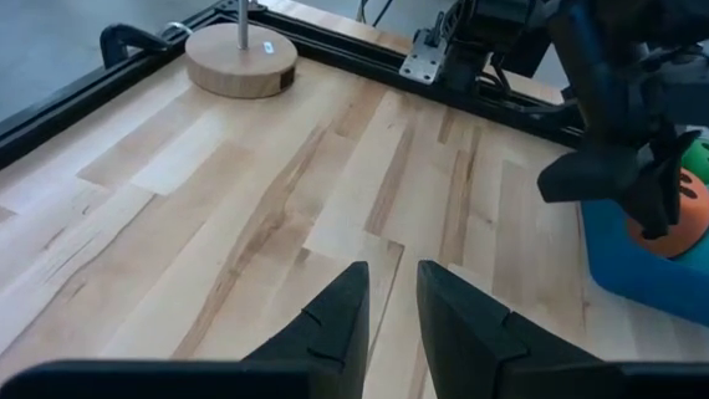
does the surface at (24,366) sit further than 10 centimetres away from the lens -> yep
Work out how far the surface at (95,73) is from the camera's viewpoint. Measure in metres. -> roughly 0.460 metres
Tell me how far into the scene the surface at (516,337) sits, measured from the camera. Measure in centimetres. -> roughly 6.4 centimetres
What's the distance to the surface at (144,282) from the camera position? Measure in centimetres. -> roughly 31.0 centimetres
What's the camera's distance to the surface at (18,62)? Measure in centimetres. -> roughly 194.7 centimetres
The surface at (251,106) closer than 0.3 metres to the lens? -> nope
